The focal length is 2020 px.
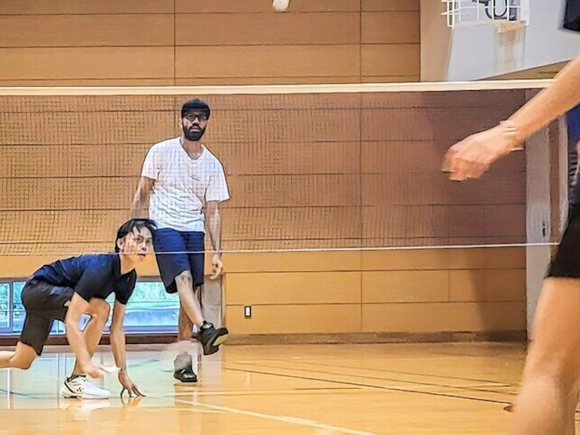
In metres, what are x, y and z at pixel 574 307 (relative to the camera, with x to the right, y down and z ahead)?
(0.49, 0.15, 3.46)

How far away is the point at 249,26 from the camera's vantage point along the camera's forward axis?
753 inches

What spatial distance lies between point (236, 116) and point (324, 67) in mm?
3932

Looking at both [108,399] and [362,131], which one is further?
[362,131]

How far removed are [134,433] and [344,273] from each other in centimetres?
1058

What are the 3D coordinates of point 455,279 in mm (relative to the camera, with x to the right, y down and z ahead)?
(1576, 587, 19272)

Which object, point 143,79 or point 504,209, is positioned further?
point 143,79

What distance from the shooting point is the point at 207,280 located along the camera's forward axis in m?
19.2

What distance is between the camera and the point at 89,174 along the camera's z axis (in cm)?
1553

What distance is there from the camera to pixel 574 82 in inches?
135

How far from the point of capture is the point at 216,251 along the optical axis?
41.7 feet

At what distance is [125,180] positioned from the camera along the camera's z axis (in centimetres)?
1564

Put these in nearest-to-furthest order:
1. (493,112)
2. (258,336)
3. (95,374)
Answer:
(95,374) → (493,112) → (258,336)

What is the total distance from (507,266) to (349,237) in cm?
357

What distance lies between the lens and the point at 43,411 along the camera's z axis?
10131 millimetres

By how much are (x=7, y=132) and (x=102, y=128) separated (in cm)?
172

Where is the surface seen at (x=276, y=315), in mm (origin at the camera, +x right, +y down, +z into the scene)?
(-130, 916, 18949)

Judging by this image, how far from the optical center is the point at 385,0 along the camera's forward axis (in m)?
19.3

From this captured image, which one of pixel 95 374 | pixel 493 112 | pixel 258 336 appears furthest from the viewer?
pixel 258 336

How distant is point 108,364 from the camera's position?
14879mm

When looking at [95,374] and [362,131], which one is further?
[362,131]

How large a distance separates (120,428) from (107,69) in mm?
10441

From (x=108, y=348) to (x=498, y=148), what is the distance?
46.3ft
